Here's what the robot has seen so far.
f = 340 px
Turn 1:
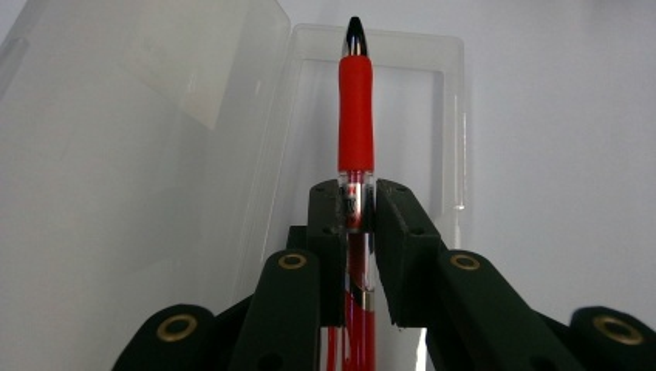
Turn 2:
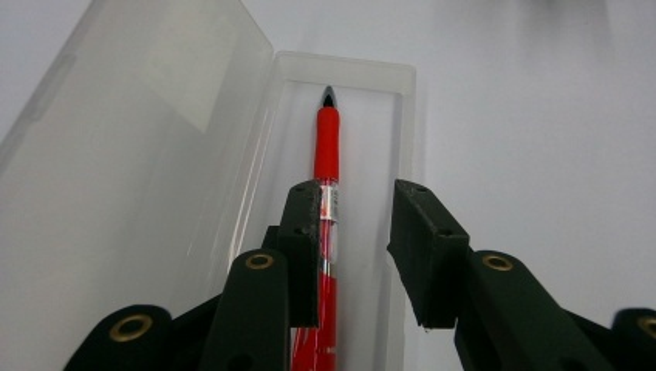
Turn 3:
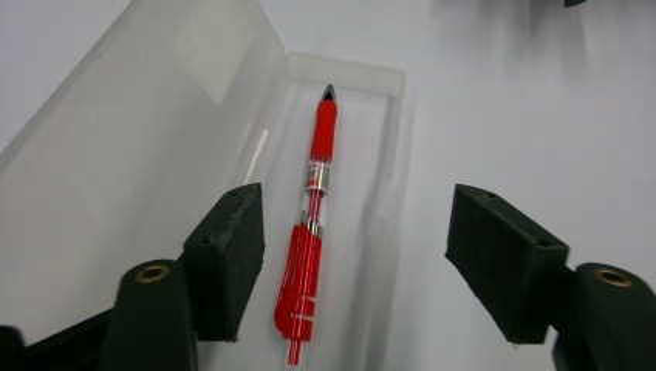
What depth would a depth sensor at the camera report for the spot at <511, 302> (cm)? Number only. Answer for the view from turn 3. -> 7.6
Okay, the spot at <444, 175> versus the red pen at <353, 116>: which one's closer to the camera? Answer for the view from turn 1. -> red pen at <353, 116>
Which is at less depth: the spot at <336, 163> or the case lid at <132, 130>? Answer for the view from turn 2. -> case lid at <132, 130>
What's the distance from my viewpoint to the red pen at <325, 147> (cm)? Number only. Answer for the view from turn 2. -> 16.1
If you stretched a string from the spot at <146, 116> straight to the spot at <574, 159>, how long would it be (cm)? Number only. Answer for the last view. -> 21.9
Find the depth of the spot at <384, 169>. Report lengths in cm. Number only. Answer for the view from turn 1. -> 14.2
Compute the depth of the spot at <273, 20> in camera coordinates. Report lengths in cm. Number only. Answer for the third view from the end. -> 15.6
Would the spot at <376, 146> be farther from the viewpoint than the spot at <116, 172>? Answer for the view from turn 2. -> yes
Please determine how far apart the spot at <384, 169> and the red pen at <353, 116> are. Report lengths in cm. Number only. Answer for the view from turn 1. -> 5.1
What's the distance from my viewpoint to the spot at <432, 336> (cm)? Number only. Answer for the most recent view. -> 14.4
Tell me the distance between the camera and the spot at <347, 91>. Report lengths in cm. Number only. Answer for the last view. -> 21.2
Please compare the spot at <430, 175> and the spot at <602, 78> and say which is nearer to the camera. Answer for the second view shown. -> spot at <430, 175>
